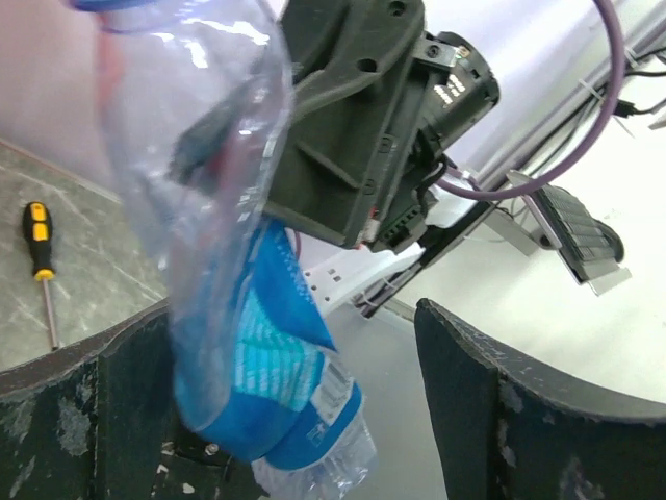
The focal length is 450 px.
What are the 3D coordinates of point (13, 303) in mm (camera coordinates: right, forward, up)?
(-325, 441, -54)

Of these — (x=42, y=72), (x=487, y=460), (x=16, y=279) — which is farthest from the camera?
(x=42, y=72)

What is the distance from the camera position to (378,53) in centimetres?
16.4

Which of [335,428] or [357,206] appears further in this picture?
[357,206]

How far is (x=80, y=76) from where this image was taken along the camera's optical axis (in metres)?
0.576

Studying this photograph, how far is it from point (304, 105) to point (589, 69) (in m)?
0.655

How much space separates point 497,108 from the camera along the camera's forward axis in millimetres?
684

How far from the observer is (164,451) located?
1.429 ft

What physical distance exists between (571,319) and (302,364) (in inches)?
38.82

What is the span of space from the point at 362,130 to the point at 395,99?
0.060 feet

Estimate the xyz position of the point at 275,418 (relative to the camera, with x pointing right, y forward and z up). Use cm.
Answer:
(-1.7, 12.8, -4.8)

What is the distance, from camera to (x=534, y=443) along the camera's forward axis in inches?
2.75

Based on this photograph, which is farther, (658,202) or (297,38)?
(658,202)

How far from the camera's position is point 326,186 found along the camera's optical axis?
0.174m

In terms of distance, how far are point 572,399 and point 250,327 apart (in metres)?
0.092

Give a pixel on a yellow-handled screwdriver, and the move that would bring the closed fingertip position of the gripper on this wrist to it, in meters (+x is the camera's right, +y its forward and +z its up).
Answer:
(37,234), offset (-0.317, 0.335, 0.035)

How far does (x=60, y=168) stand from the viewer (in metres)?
0.656

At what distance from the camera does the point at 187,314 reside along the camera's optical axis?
0.099 metres
